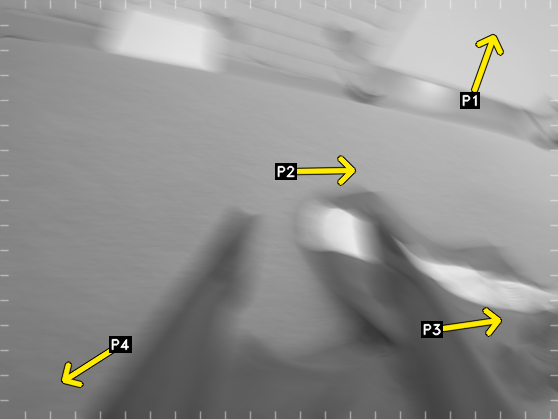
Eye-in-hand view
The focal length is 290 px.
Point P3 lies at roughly 23.1 cm from the camera.
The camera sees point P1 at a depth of 96.1 cm.
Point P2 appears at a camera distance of 30.6 cm.
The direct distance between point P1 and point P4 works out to 141.3 cm.
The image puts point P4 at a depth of 16.3 cm.
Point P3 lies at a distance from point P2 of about 19.0 cm.
